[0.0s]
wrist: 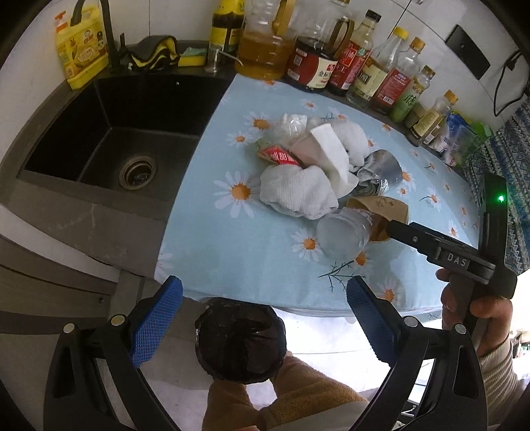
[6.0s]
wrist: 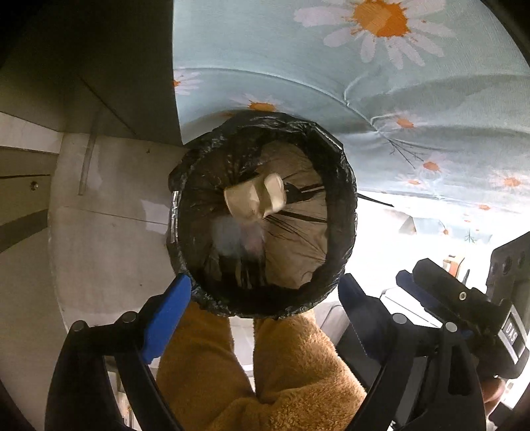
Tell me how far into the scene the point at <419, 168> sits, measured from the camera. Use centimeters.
It's 18cm away.

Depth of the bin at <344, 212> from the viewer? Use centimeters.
Close to 29cm.

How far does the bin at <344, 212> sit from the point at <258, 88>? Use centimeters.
The distance is about 21cm.

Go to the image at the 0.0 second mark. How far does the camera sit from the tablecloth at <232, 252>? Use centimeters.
Looks like 22cm.

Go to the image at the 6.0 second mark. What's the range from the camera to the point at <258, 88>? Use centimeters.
13cm from the camera.

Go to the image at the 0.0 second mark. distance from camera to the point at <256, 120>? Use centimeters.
Roughly 31cm from the viewpoint.

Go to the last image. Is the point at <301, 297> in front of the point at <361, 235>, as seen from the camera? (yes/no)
yes

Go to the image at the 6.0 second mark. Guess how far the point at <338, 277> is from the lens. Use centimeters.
It's about 27cm away.

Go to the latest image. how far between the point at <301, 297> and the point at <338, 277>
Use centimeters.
Approximately 6cm.

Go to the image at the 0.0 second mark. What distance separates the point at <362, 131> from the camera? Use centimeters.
Depth: 25cm.

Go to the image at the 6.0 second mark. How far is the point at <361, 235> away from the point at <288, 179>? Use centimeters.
It's about 84cm.

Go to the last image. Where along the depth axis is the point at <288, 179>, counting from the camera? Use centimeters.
Depth: 32cm.

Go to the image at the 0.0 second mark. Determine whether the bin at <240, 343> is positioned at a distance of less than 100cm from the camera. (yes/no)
yes

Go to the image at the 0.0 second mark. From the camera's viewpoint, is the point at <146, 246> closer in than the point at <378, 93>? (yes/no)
yes

